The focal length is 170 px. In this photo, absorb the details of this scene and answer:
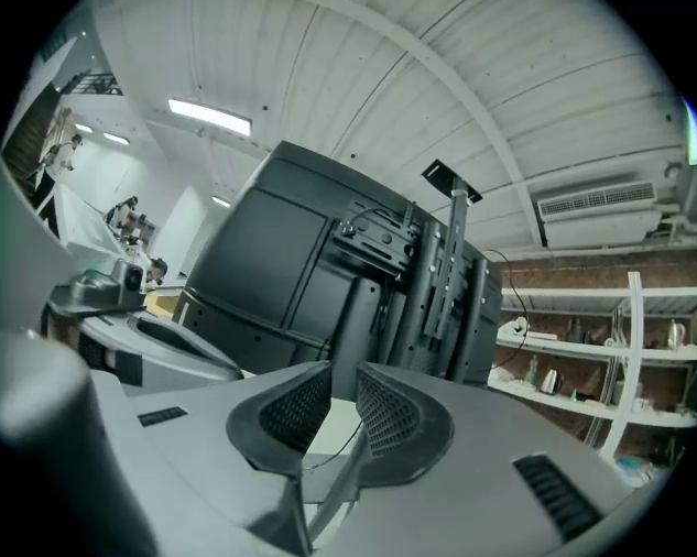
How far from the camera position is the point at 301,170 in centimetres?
46.6

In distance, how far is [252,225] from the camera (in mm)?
395

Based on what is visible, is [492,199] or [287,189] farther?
[492,199]

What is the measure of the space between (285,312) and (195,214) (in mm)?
4842

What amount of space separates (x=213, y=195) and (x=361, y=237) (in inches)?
202.32

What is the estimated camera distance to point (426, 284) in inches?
13.93

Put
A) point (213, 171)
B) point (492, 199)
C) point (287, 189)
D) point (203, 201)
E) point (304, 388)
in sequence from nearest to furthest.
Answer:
point (304, 388) → point (287, 189) → point (492, 199) → point (213, 171) → point (203, 201)

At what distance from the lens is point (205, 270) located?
345mm

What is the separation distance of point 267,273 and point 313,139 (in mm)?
2096

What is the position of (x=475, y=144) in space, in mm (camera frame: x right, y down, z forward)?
(1137, -1199, 1045)

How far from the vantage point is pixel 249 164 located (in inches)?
85.38

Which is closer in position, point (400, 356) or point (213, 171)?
point (400, 356)

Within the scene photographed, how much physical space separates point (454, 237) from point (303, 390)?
1.817 ft

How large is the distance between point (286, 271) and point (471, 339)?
0.530 meters

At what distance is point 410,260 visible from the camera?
40.8cm

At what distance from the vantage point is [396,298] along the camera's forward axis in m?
0.436

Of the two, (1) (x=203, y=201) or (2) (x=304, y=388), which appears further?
(1) (x=203, y=201)

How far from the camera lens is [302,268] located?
1.360ft

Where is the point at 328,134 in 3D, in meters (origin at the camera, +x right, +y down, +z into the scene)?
(-0.220, -1.618, 1.535)

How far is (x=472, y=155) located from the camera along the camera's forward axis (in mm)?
1153

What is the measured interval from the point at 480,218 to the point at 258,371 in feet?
8.770

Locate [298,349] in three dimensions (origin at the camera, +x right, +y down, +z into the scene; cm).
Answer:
(-11.4, 16.4, 36.1)

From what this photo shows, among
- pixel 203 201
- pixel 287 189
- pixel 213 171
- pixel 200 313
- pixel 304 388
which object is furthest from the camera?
pixel 203 201
